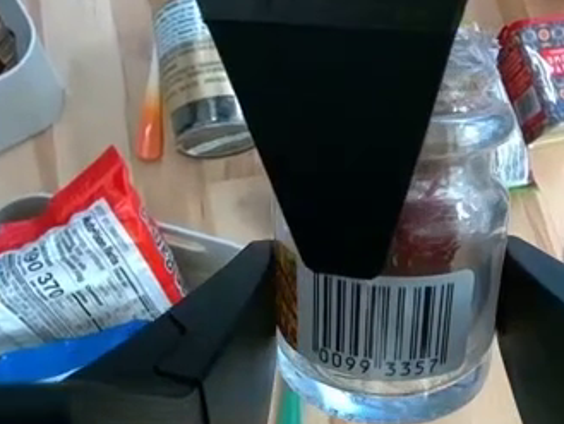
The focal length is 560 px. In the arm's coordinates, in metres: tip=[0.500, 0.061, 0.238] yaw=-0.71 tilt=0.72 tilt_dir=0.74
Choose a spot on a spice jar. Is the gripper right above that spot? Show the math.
Spice jar: at (384, 339)
Going straight down, the gripper lands at: (395, 271)
Gap right in the picture ≈ -0.005 m
Gap up in the picture ≈ -0.014 m
Picture right, in the arm's axes = (cos(yaw), sin(yaw)) = (cos(-0.71), sin(-0.71)) = (0.758, -0.652)
Picture up, in the arm's axes = (-sin(yaw), cos(yaw)) = (0.652, 0.758)
Move = gap right * picture right + gap up * picture up = -0.005 * (0.758, -0.652) + (-0.014) * (0.652, 0.758) = (-0.013, -0.007) m
Target = tip + move = (0.500, 0.061) + (-0.013, -0.007) = (0.487, 0.054) m
Length of the move = sqrt((-0.013)^2 + (-0.007)^2) = 0.015 m
Lined up (within 0.02 m)? 0.015 < 0.02, so yes
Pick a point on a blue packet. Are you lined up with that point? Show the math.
Blue packet: at (42, 364)
Going straight down, the gripper lands at: (395, 271)
Gap right in the picture ≈ -0.114 m
Gap up in the picture ≈ -0.015 m
Picture right, in the arm's axes = (cos(yaw), sin(yaw)) = (cos(-0.71), sin(-0.71)) = (0.758, -0.652)
Picture up, in the arm's axes = (-sin(yaw), cos(yaw)) = (0.652, 0.758)
Move = gap right * picture right + gap up * picture up = -0.114 * (0.758, -0.652) + (-0.015) * (0.652, 0.758) = (-0.096, 0.063) m
Target = tip + move = (0.500, 0.061) + (-0.096, 0.063) = (0.404, 0.124) m
Length of the move = sqrt((-0.096)^2 + 0.063^2) = 0.115 m
Lined up (within 0.02 m)? 0.115 >= 0.02, so no
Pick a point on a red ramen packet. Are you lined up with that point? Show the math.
Red ramen packet: at (30, 282)
Going straight down, the gripper lands at: (395, 271)
Gap right in the picture ≈ -0.122 m
Gap up in the picture ≈ 0.016 m
Picture right, in the arm's axes = (cos(yaw), sin(yaw)) = (cos(-0.71), sin(-0.71)) = (0.758, -0.652)
Picture up, in the arm's axes = (-sin(yaw), cos(yaw)) = (0.652, 0.758)
Move = gap right * picture right + gap up * picture up = -0.122 * (0.758, -0.652) + 0.016 * (0.652, 0.758) = (-0.082, 0.092) m
Target = tip + move = (0.500, 0.061) + (-0.082, 0.092) = (0.418, 0.153) m
Length of the move = sqrt((-0.082)^2 + 0.092^2) = 0.123 m
Lined up (within 0.02 m)? 0.123 >= 0.02, so no
